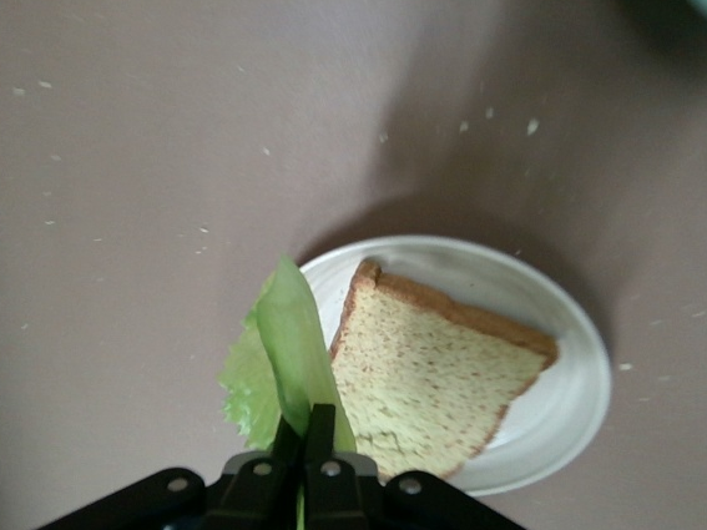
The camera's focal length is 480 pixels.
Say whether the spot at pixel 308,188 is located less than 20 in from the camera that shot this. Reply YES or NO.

YES

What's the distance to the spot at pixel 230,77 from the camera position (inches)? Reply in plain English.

The distance between the lens and the spot at pixel 230,77 is 9.0 in.

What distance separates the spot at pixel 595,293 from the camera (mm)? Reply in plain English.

The camera sees the spot at pixel 595,293 at a depth of 248 mm.

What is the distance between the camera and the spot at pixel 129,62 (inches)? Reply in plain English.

The range from the camera to the spot at pixel 129,62 is 9.2 in.

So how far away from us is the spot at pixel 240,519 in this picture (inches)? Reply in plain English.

The spot at pixel 240,519 is at a depth of 3.6 in.

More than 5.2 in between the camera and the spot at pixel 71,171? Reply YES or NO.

YES

